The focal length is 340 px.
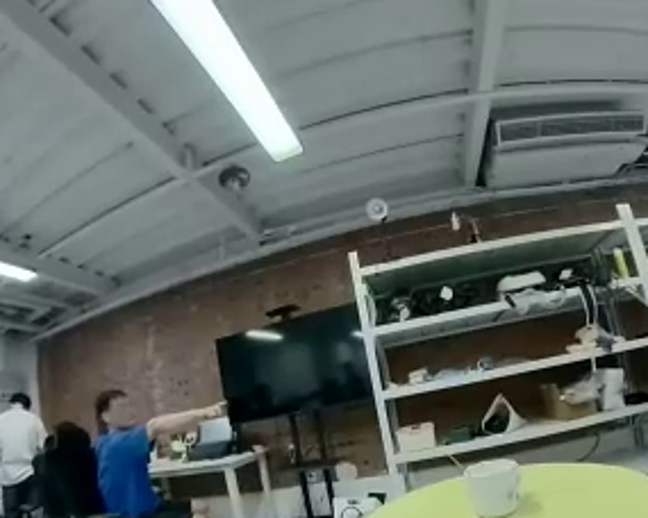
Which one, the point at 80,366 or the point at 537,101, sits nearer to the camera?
the point at 537,101

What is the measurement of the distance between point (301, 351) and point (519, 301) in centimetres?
162.1

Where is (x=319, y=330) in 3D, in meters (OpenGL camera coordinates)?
(-0.041, -0.534, -2.593)

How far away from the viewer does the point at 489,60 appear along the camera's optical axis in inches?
76.42

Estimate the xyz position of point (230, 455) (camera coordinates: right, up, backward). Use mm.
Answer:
(-825, -1559, -2526)

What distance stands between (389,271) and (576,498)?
2.054m

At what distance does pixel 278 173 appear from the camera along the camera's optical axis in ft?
10.338

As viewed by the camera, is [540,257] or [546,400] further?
[540,257]

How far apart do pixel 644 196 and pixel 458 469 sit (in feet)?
10.904

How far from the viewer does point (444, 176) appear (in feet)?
11.134

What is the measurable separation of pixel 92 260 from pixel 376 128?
10.812 ft

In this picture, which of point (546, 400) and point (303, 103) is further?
point (303, 103)

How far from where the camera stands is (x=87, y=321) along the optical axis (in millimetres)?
4110

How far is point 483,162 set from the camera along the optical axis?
3.013 m

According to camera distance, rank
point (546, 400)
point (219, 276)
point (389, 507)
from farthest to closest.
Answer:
point (219, 276) > point (546, 400) > point (389, 507)

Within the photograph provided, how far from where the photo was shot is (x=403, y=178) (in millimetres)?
3394

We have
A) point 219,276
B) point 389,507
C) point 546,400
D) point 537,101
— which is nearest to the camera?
point 389,507

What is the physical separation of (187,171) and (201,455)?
2.274 meters

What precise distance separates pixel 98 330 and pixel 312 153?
3307 millimetres

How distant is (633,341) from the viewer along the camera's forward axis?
1765 millimetres

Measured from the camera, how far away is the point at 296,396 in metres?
2.493

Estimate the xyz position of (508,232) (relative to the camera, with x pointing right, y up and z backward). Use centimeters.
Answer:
(166.3, 30.9, -296.9)

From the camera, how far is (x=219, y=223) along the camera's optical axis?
3.617m
